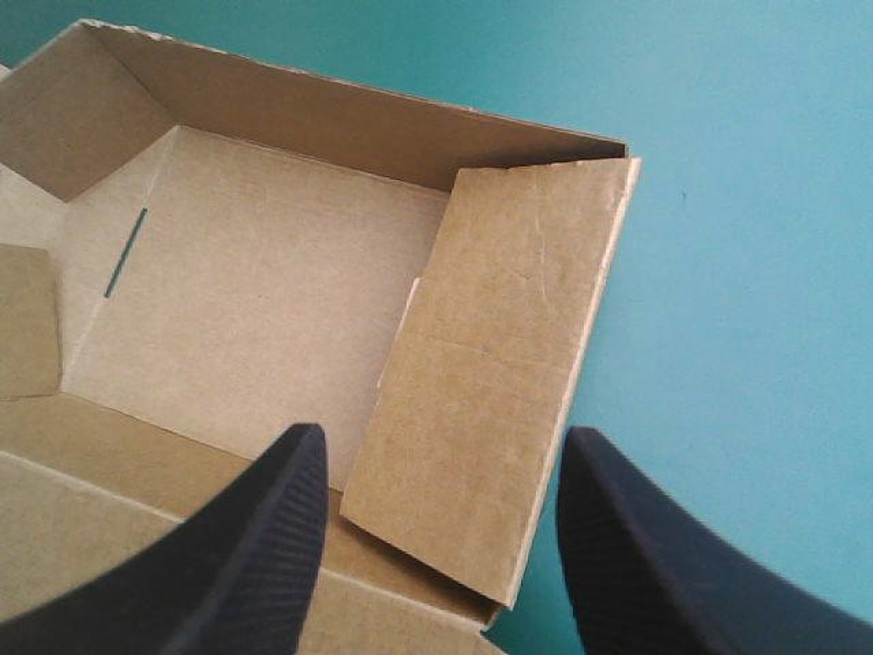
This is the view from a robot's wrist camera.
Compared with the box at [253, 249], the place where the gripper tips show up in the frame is lower.
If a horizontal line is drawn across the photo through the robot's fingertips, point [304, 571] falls below it.
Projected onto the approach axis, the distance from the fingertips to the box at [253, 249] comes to 284 mm.
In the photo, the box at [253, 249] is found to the left of the gripper.
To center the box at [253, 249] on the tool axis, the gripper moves 111 mm to the left and 43 mm down.
